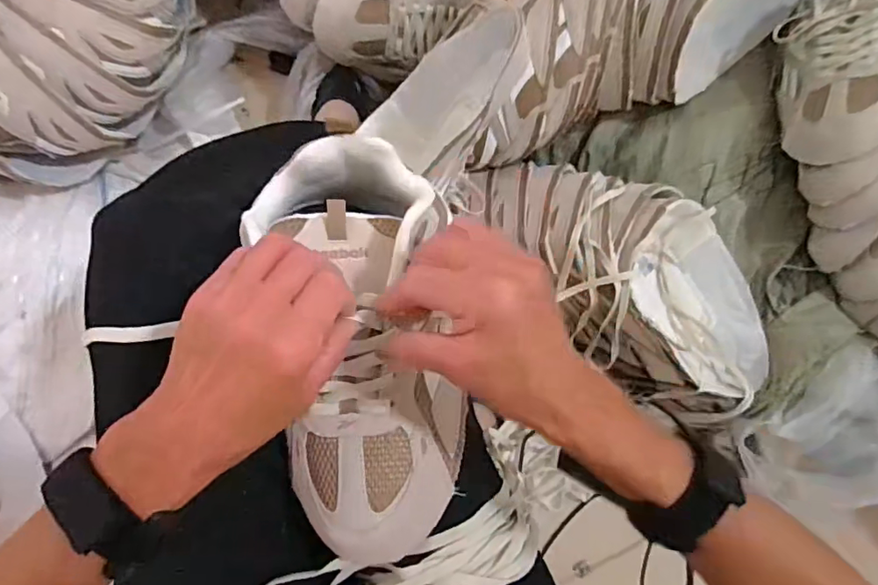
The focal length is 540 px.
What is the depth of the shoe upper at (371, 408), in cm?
33.1
